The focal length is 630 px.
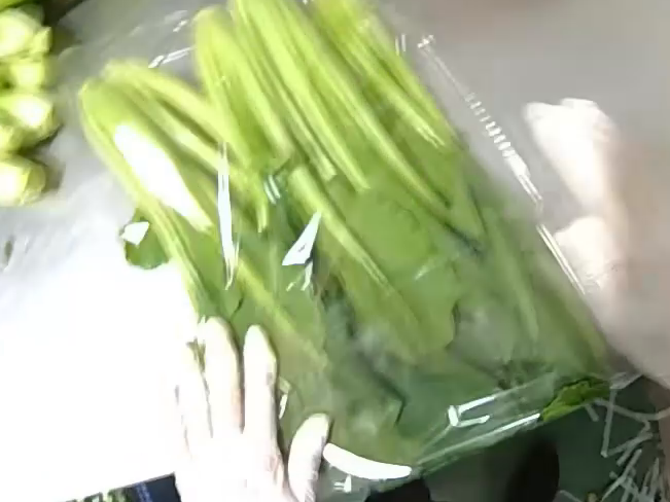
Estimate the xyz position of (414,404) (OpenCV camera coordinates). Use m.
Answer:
(0.047, 0.090, 0.361)

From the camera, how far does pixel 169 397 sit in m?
0.38

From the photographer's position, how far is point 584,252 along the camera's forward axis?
26.8 cm

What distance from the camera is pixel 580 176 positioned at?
0.26 meters

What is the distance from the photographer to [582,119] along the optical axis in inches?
10.90

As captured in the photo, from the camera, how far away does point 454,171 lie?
35.5cm

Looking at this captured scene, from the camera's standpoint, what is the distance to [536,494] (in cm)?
110.6

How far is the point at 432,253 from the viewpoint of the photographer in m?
0.34

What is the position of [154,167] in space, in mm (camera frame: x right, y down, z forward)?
(-109, -52, 371)

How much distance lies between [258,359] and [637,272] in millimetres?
219

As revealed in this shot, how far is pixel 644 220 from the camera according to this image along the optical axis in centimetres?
25.9

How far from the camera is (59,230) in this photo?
16.31 inches

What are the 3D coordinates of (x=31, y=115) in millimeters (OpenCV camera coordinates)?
(-213, -101, 401)
